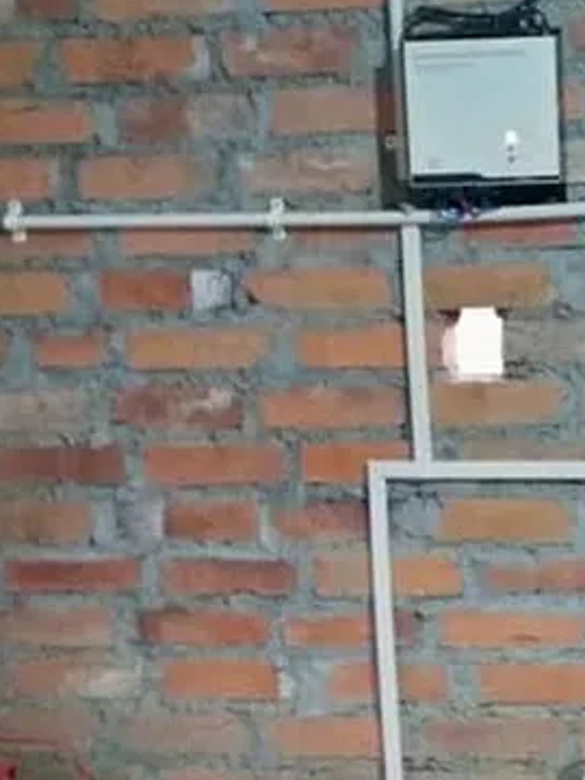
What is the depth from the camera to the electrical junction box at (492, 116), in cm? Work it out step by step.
Edges: (489, 37), (490, 197)
Actual span parallel to the image plane ≈ 20.0 cm
Span in the image = sqrt((490 - 489)^2 + (197 - 37)^2) = 160 px
Focal length ≈ 2170 px
Distance = focal length * actual span / span in the image = 2170 * 20.0 / 160 = 271.2 cm
